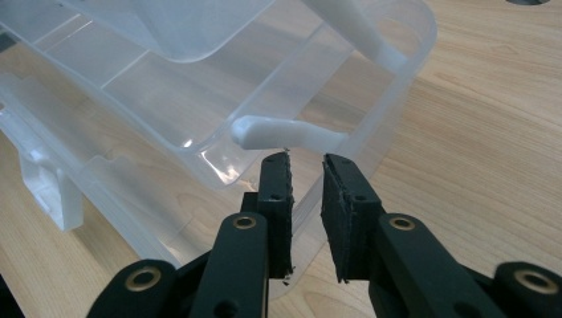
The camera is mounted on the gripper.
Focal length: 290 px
the spot at 403,123 further than 120 mm from cam
Reply YES or NO. YES
the spot at 151,202 further than 530 mm from cam
Reply YES or NO. NO
the spot at 346,176 further than 200 mm from cam
Reply YES or NO. NO
the spot at 391,244 further than 100 mm from cam
Reply YES or NO. NO
the spot at 487,178 further than 300 mm from cam
Reply YES or NO. NO
the spot at 339,179 further than 37 mm from cam
Reply YES or NO. YES
is the spot at 308,29 further away than 100 mm from cam
Reply YES or NO. YES
What is the true 3D distance from the spot at 403,123 to the spot at 346,176 (millimetres)? Digits only. 178
